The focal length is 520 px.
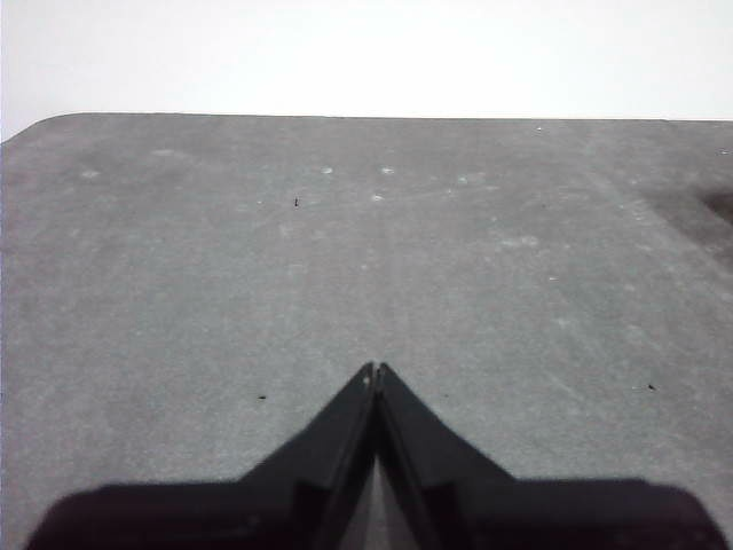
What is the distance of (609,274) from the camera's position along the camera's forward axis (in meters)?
0.393

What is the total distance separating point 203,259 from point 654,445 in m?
0.310

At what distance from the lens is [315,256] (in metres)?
0.397

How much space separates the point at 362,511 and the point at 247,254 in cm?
30.9

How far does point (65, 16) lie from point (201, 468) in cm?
60.0

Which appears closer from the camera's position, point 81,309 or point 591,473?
point 591,473

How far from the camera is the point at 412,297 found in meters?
0.358

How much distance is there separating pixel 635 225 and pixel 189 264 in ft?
1.233

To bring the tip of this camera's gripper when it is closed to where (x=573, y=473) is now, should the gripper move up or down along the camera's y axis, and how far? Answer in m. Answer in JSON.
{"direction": "down", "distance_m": 0.066}

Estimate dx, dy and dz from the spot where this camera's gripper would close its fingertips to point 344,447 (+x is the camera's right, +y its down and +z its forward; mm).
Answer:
(-5, 2, -44)

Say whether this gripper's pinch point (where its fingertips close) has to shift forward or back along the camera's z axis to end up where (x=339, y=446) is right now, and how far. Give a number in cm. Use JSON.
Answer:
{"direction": "back", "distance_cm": 4.4}

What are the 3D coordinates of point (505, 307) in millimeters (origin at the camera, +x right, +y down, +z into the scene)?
(88, 22, 352)

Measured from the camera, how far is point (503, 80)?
0.678 meters

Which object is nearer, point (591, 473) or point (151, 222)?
point (591, 473)

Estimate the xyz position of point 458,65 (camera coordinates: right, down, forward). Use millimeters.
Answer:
(106, -267, 664)

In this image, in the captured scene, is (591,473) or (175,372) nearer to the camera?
(591,473)

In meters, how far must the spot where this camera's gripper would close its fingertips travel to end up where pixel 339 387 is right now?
0.155

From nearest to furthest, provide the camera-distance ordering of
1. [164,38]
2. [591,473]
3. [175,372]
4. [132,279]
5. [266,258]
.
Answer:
1. [591,473]
2. [175,372]
3. [132,279]
4. [266,258]
5. [164,38]

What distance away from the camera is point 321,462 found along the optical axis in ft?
0.274

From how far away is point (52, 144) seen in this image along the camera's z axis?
56.9 centimetres

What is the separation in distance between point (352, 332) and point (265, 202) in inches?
7.88

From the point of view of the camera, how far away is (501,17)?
63.5 centimetres

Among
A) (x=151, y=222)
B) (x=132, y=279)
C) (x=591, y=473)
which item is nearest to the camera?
(x=591, y=473)

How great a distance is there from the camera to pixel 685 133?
2.236 feet

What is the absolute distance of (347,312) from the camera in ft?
1.117

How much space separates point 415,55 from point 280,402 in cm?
52.1

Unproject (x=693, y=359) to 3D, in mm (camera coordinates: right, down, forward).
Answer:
(193, 51, 317)
